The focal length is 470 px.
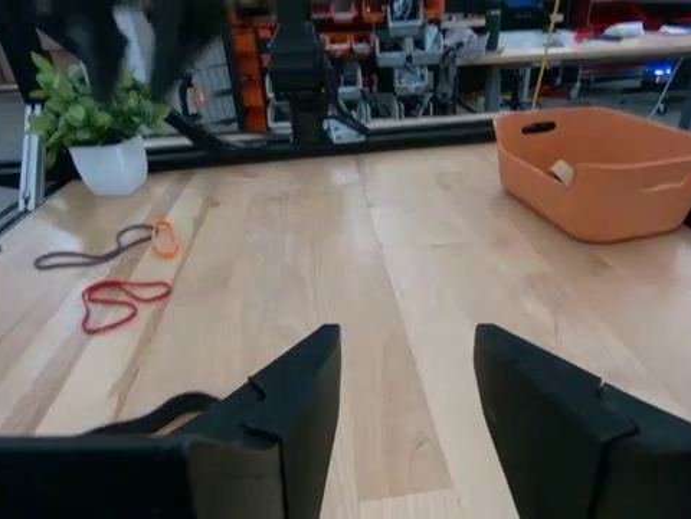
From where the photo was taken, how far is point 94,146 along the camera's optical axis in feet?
1.868

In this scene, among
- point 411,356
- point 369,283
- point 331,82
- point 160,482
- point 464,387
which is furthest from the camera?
point 331,82

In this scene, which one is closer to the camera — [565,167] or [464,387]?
[464,387]

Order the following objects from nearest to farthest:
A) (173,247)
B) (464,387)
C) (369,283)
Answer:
(464,387), (369,283), (173,247)

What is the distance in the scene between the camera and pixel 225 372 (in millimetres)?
309

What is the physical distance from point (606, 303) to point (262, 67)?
2224 millimetres

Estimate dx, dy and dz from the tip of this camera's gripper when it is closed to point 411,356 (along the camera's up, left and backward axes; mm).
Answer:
(-45, -30, -201)

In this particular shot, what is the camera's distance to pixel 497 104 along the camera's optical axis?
249.1cm

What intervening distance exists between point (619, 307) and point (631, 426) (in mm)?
323

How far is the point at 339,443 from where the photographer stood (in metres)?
0.254

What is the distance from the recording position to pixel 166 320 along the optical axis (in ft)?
1.196

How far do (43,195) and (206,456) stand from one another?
703mm

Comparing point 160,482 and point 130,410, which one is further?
point 130,410

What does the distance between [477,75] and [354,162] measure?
203.3 centimetres

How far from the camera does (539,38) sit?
236.6 cm

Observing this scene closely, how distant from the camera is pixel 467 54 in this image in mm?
2077

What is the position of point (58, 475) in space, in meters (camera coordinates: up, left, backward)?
(-0.017, 0.022, -0.037)

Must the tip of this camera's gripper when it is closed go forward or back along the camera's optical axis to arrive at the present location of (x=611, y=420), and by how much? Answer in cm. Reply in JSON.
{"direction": "back", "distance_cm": 4.7}

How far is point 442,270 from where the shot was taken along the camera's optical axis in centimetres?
40.1

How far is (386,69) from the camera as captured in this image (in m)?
2.088

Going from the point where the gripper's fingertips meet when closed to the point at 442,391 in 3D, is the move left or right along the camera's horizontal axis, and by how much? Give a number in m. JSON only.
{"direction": "right", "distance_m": 0.045}

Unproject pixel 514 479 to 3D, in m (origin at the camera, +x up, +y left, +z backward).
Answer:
(-0.040, -0.031, -0.084)

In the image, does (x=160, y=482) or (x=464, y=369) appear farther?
(x=464, y=369)

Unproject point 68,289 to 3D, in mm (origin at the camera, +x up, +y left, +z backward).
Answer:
(-26, 243, -417)

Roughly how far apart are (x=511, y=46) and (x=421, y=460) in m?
2.369

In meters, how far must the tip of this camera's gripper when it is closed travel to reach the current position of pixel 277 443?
0.055

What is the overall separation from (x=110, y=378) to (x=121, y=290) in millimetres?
116
